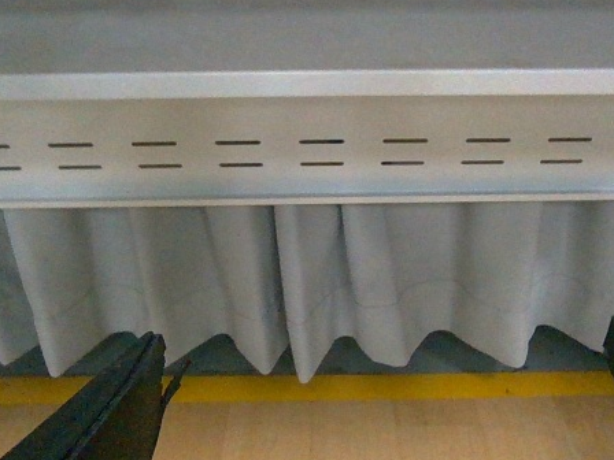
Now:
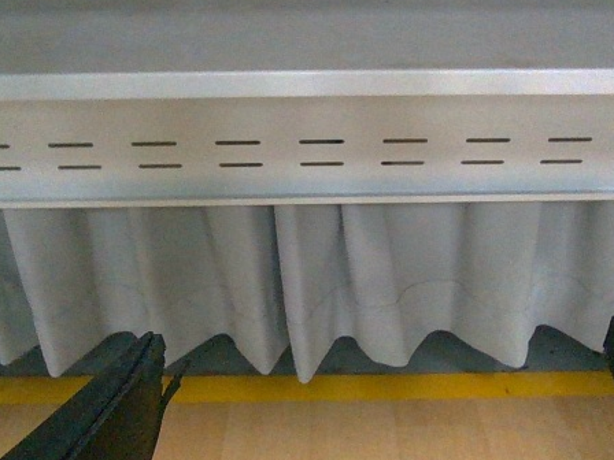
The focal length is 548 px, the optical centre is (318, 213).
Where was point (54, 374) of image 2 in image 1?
[54, 374]
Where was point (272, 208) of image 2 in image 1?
[271, 208]
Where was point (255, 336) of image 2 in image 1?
[255, 336]
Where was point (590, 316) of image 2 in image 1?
[590, 316]
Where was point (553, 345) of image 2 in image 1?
[553, 346]
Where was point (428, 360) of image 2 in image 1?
[428, 360]
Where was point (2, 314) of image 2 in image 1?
[2, 314]
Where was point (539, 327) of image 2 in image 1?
[539, 328]
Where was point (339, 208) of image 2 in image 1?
[339, 208]
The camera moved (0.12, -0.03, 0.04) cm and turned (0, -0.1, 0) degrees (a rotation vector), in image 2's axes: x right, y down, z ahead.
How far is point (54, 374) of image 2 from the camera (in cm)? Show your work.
In image 1: (54, 374)
Lens distortion: small
Corrected for the turn = (54, 374) rotated by (0, 0.1, 0) degrees = (55, 374)
Shift in x = 55 - 54 = 1 px, too small to triangulate
Depth by eye ~ 74.3 cm
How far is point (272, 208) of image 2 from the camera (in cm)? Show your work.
In image 1: (271, 208)
Lens distortion: small
Corrected for the turn = (271, 208) rotated by (0, 0.1, 0) degrees = (272, 208)
Shift in x = 272 - 272 = 0 px, too small to triangulate
Depth by eye ~ 68.3 cm
